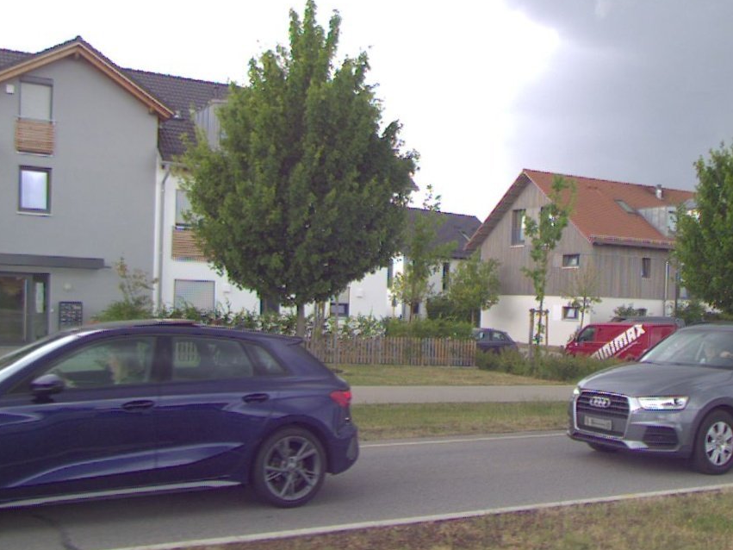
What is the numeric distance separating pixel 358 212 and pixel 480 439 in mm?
5001

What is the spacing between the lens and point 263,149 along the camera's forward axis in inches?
553

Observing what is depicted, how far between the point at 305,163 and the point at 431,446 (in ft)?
19.0

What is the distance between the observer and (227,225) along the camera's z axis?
14.1 meters

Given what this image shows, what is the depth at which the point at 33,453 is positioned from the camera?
5.80m

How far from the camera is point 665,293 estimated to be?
4923 centimetres

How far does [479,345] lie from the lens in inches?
1161

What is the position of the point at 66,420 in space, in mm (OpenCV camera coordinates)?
(-2087, 972, 5954)

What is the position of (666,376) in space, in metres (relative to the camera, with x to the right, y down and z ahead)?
(3.23, 1.05, 8.97)

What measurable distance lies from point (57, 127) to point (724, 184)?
1958 cm

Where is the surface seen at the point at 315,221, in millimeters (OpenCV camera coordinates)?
(-809, -816, 13650)

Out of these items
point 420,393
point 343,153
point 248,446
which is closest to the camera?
point 248,446

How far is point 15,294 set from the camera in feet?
103

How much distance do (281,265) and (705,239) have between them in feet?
36.3

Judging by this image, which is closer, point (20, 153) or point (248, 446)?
point (248, 446)

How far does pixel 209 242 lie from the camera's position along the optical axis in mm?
15116

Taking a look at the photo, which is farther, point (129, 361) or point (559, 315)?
point (559, 315)

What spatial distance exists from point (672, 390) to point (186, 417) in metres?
5.27

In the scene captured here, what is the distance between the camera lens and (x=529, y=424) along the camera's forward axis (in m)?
11.7

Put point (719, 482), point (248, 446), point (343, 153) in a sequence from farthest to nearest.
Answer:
point (343, 153), point (719, 482), point (248, 446)

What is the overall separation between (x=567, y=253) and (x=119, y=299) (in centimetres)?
2928

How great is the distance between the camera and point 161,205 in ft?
93.4

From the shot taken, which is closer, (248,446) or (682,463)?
(248,446)
